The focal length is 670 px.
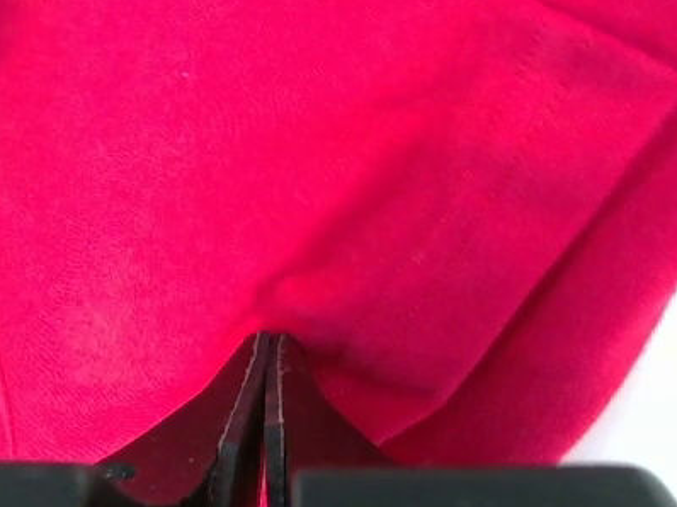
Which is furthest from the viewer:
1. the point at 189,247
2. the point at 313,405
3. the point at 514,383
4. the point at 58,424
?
the point at 58,424

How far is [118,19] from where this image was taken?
140 mm

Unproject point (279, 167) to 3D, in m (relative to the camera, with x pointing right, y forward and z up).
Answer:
(-0.012, 0.131, 0.017)

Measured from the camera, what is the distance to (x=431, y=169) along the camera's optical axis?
0.120 metres

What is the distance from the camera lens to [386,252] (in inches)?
4.94

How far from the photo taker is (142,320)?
15.1cm

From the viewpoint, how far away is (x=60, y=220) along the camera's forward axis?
0.510ft

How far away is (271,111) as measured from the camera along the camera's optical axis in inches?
5.07

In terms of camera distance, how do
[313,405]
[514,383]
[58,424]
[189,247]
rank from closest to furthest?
[313,405]
[514,383]
[189,247]
[58,424]

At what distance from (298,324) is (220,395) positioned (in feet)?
0.117

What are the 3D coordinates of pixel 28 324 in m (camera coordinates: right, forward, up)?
(-0.077, 0.161, -0.018)

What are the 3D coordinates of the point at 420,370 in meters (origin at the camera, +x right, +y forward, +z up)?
(0.015, 0.126, -0.022)

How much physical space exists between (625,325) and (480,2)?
58 millimetres

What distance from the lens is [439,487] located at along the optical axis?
0.033 metres

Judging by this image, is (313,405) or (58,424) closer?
(313,405)

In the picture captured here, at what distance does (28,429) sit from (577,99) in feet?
0.492

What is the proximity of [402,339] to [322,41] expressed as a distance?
2.23 inches

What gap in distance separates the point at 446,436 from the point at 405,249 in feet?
0.125

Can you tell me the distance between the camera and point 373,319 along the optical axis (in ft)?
0.416

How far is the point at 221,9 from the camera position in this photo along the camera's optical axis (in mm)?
129

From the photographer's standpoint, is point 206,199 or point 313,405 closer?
point 313,405

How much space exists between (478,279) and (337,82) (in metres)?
0.043

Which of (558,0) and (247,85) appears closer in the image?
(558,0)
